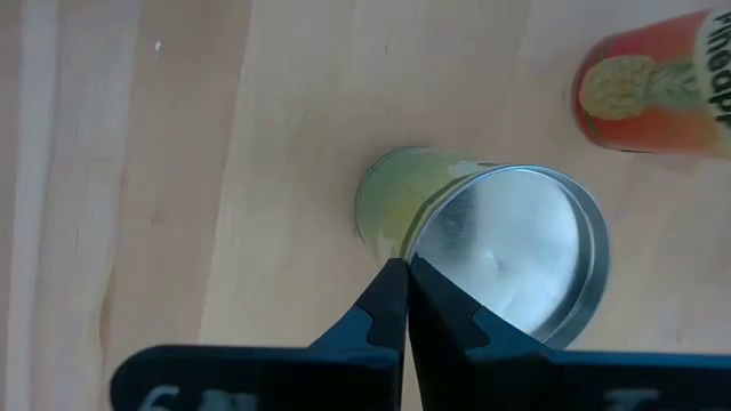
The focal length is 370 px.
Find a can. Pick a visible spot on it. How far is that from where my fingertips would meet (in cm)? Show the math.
Where the fingertips would meet: at (403, 274), depth: about 11.0 cm
Can: at (504, 224), depth: about 13.2 cm
Ahead = object depth - fingertip depth = 13.2 - 11.0 = 2.2 cm
Right of the fingertips: about 3.8 cm
Down from the fingertips: about -1.4 cm
Straight-line distance = sqrt(ahead^2 + right^2 + down^2) = sqrt(2.2^2 + 3.8^2 + (-1.4)^2) = 4.6 cm
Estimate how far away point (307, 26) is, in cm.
18.3
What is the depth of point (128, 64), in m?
0.174
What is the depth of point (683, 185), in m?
0.239
